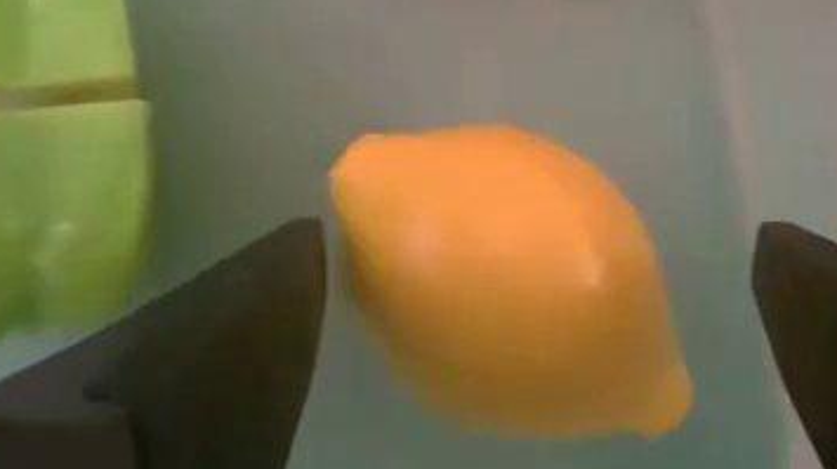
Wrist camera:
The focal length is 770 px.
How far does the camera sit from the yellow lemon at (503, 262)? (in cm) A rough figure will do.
about 10 cm
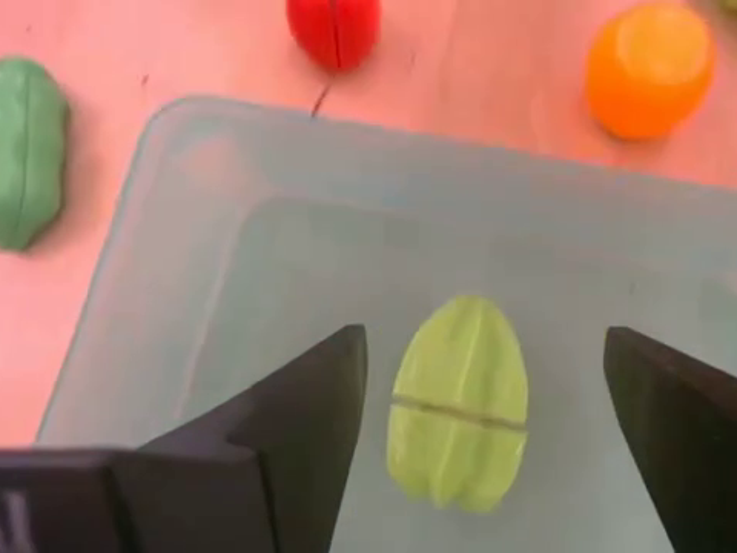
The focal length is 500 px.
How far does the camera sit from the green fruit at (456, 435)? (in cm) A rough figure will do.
about 17 cm
